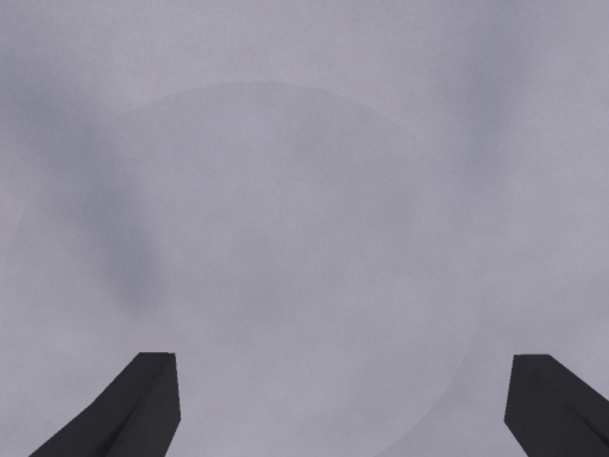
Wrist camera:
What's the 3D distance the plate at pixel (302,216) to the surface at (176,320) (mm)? 48 mm or so.
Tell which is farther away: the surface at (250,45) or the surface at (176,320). The surface at (176,320) sits farther back.
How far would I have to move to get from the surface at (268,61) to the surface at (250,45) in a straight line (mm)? Somewhere around 5 mm.
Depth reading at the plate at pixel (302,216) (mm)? About 106 mm from the camera.
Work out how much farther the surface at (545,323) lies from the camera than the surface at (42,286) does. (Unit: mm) Approximately 24 mm.
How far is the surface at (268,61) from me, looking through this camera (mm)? 90 mm from the camera.
